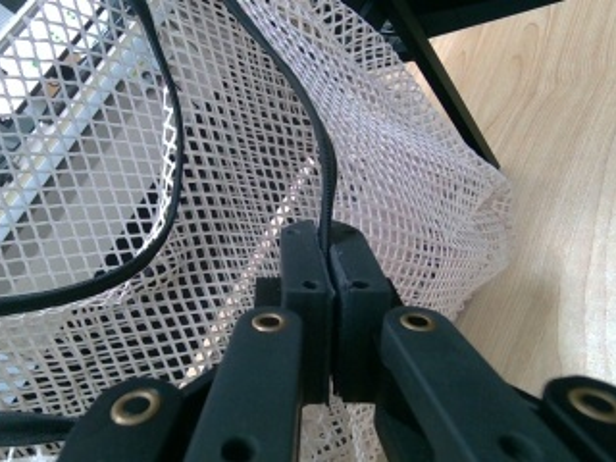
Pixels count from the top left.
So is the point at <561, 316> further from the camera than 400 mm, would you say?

No.

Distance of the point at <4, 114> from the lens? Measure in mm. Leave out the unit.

128

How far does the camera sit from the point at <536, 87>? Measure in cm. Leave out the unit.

37.5

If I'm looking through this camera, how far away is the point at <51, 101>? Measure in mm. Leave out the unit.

135

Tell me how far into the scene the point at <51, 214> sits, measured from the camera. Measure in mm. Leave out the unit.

139

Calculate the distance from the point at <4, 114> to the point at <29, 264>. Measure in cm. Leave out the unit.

5.0

